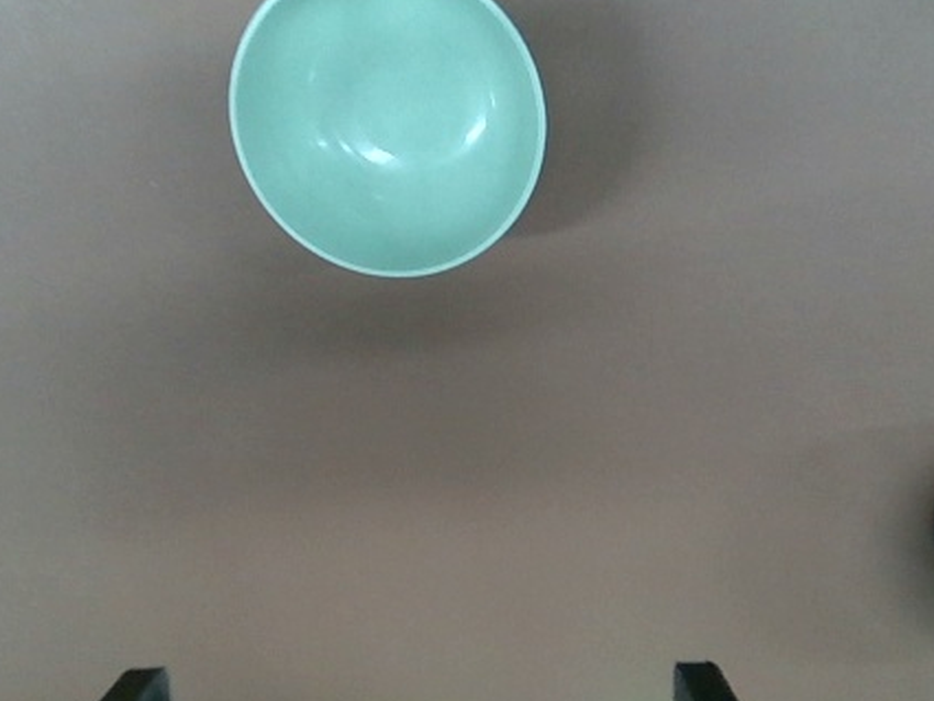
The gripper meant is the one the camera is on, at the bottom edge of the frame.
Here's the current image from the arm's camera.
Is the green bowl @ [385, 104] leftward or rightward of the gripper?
left
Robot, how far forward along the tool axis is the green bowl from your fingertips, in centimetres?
26.0
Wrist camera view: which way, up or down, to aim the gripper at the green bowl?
up
